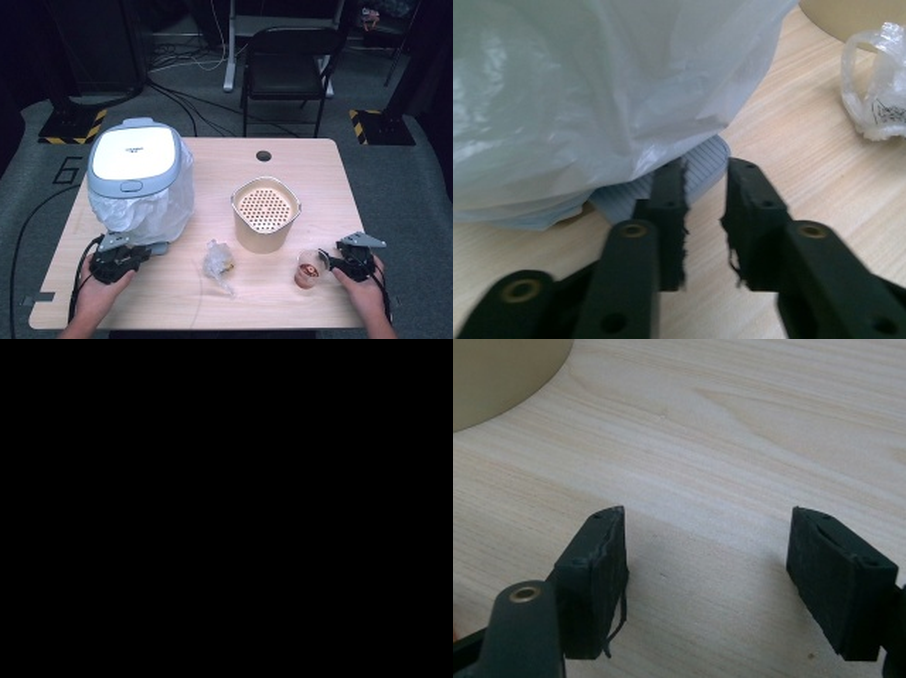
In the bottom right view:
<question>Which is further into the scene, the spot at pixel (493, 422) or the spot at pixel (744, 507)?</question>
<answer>The spot at pixel (493, 422).</answer>
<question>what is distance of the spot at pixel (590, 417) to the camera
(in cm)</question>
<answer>14.6 cm.</answer>
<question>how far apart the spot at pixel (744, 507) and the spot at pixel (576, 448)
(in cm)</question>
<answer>7.1 cm.</answer>
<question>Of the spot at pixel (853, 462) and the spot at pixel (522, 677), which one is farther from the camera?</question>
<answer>The spot at pixel (853, 462).</answer>
